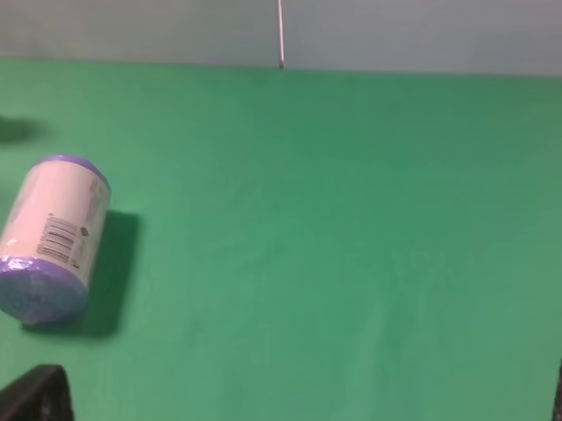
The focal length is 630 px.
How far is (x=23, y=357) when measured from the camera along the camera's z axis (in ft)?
1.39

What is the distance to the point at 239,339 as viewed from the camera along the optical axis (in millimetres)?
431

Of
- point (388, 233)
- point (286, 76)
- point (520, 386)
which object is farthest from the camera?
point (286, 76)

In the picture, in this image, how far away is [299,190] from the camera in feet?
1.77

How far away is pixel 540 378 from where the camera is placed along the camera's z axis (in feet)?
1.34

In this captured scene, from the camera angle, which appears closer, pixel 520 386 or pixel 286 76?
pixel 520 386

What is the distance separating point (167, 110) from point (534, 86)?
371mm

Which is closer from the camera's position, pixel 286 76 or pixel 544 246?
pixel 544 246

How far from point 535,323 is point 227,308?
21.7 centimetres

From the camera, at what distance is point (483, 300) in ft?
1.49

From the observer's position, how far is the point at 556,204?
528 millimetres

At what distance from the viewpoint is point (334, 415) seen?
1.279 feet

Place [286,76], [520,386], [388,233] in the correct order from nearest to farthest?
[520,386]
[388,233]
[286,76]

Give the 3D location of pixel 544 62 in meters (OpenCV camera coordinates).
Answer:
(0.268, -0.150, 0.648)

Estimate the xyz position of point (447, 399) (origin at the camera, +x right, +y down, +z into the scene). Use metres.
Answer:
(0.106, 0.120, 0.398)

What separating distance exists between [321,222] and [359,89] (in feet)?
0.64

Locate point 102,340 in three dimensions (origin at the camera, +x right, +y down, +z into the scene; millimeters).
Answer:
(-121, 89, 431)

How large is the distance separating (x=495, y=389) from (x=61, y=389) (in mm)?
349

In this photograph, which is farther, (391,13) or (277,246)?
(391,13)

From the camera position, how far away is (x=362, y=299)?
17.94 inches

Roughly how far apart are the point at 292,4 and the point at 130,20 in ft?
0.54

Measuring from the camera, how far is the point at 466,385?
1.331ft

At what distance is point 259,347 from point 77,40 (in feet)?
1.34
